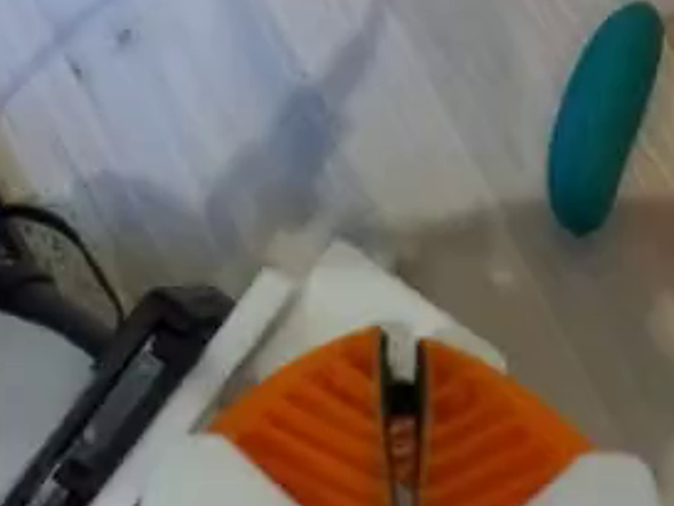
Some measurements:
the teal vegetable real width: 3.1 centimetres
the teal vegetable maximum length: 8.9 centimetres
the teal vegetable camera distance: 34.1 centimetres
